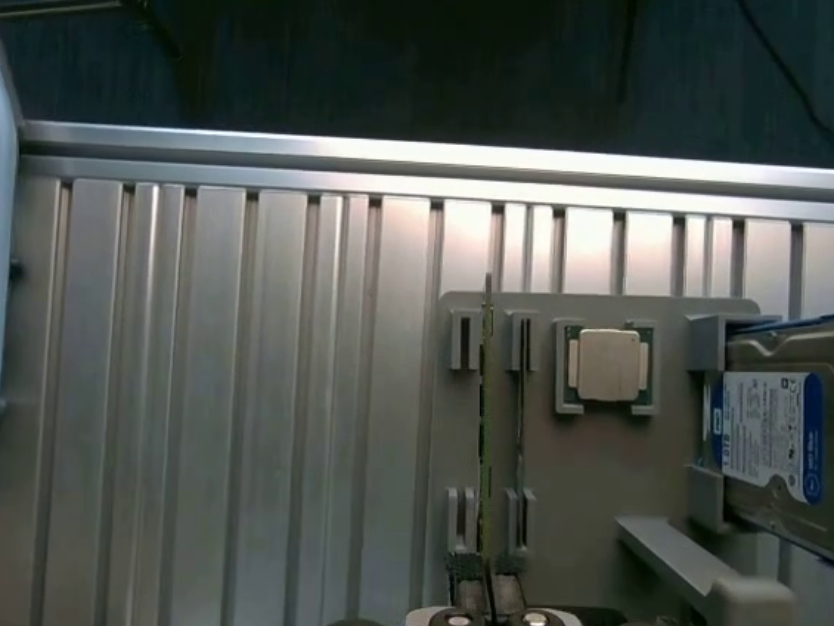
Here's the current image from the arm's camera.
Find the true width of the square silver processor seen at (x=608, y=356).
(A) 3.3 centimeters
(B) 4.6 centimeters
B
Camera-to-grey holder seen at (x=749, y=613) range?
(A) 10.9 centimeters
(B) 23.0 centimeters
B
Which object, the square silver processor seen at (x=608, y=356) or the hard drive, has more distance to the camera?
(A) the square silver processor
(B) the hard drive
A
